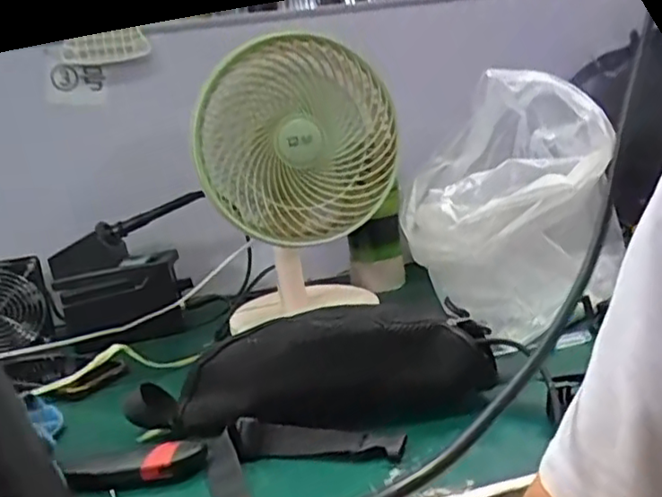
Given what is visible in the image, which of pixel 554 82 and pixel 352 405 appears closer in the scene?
pixel 352 405

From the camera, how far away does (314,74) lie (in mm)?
707

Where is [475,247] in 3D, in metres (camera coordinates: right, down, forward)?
(0.163, -0.002, 0.722)

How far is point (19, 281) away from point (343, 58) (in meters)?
0.529

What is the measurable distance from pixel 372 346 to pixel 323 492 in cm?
12.7

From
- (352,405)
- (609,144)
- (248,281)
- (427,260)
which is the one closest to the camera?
(352,405)

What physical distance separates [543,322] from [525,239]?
151 millimetres

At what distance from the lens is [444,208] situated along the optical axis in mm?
674

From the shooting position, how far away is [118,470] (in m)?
0.504

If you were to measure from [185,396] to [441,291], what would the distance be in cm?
32.3

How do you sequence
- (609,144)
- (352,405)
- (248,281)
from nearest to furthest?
(352,405), (609,144), (248,281)

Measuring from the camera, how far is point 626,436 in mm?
263

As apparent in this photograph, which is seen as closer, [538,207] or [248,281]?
[538,207]

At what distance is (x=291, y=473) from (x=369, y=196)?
33.0 cm

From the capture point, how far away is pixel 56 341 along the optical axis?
32.88 inches

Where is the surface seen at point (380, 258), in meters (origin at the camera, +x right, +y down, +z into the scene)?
(0.072, 0.015, 0.923)

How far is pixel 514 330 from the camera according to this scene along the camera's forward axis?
68.6 cm

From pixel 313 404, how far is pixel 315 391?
0.034 ft

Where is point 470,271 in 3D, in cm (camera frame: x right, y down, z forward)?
(16.1, 2.6, 74.3)

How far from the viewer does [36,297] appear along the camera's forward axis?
88.9 cm

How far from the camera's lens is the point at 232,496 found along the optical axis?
478 millimetres

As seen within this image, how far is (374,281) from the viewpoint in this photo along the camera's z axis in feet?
3.016
